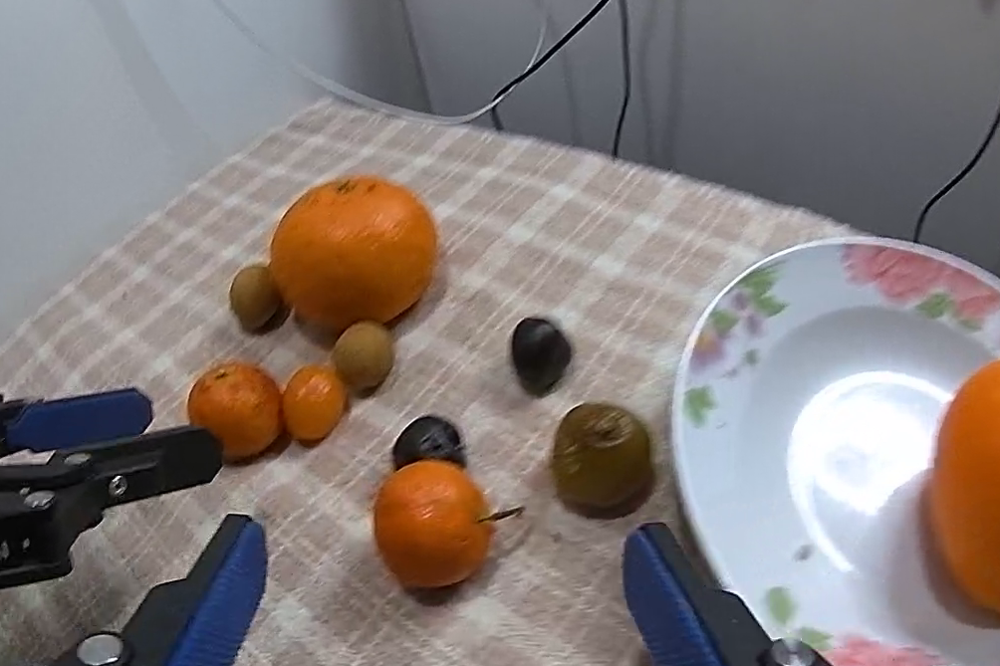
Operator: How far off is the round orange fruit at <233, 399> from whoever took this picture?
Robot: 0.218 m.
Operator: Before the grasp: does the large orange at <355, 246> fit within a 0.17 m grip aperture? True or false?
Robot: True.
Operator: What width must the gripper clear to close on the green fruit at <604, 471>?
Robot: 0.031 m.
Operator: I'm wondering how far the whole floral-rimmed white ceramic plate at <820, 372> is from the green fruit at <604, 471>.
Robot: 0.094 m.
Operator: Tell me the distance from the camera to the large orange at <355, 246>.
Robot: 0.236 m.
